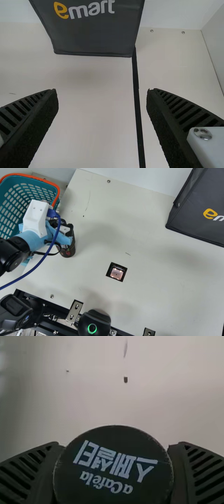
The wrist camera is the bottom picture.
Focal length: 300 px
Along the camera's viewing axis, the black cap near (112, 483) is 9 centimetres out.
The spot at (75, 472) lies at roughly 10 centimetres from the camera.
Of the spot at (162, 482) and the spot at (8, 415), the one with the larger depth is the spot at (8, 415).
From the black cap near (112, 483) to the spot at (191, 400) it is 21 centimetres.
